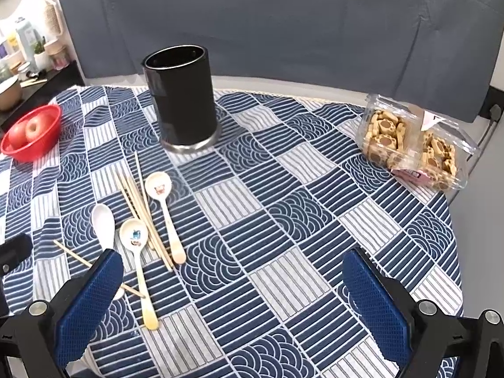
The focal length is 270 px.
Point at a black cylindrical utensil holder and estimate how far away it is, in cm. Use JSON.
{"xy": [177, 73], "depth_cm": 37.5}
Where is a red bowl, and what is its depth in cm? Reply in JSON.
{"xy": [36, 149], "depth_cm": 47.8}
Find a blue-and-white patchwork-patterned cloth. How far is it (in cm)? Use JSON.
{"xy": [260, 342], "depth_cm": 25.6}
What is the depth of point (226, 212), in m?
0.382
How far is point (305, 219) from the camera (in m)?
0.363
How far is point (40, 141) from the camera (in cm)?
47.0
